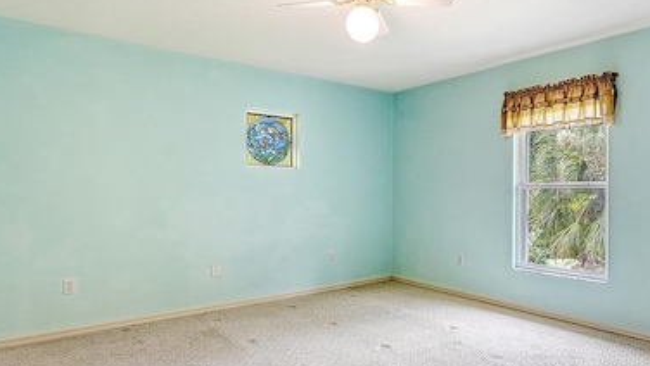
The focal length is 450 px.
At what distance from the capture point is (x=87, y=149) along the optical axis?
4.02 metres

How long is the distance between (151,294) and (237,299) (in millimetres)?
765

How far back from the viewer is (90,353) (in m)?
3.44

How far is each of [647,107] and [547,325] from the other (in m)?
1.92

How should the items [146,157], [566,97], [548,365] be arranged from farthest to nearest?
[146,157]
[566,97]
[548,365]

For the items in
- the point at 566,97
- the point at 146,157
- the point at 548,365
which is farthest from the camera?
the point at 146,157

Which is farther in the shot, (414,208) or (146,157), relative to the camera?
(414,208)

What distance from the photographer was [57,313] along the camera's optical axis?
3889 mm

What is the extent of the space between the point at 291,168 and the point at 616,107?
3166 millimetres

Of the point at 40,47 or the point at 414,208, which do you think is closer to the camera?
the point at 40,47

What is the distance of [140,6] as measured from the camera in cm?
333

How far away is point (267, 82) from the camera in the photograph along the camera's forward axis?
15.8ft

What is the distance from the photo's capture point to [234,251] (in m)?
4.62

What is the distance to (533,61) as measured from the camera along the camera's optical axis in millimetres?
3955

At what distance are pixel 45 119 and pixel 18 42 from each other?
1.89 ft

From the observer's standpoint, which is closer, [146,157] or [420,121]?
[146,157]

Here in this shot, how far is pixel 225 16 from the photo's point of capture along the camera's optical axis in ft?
11.2

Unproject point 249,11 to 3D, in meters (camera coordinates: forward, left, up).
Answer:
(3.28, 0.48, 1.18)

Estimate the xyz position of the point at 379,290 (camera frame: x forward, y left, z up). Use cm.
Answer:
(501, -63, -121)

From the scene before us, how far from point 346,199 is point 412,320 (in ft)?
5.96

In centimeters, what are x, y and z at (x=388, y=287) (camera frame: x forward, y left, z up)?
(518, -76, -121)

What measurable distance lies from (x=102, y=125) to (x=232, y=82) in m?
1.17

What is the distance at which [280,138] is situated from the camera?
4.95 meters
